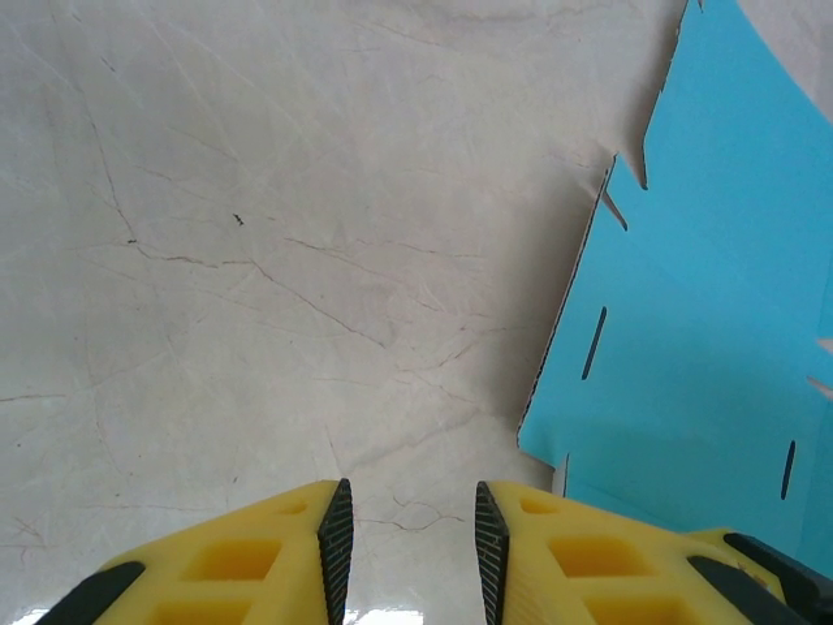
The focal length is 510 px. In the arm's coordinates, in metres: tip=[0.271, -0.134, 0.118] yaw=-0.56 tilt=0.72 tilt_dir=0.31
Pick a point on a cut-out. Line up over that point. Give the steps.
Cut-out: pixel (603, 315)
Spot straight below the gripper: (270, 432)
Offset right in the image ≈ 0.165 m
Offset up in the image ≈ 0.046 m
Image right, in the arm's axes = (cos(yaw), sin(yaw)) = (cos(-0.56), sin(-0.56)) = (0.847, -0.531)
Image up, in the arm's axes = (-sin(yaw), cos(yaw)) = (0.531, 0.847)
Move = offset right × image right + offset up × image up = 0.165 × (0.847, -0.531) + 0.046 × (0.531, 0.847) = (0.164, -0.049) m
New position = tip + move = (0.271, -0.134) + (0.164, -0.049) = (0.435, -0.183) m
Distance to move = √(0.164² + (-0.049)²) = 0.171 m
Lined up already (within 0.02 m)? 0.171 ≥ 0.02, so no
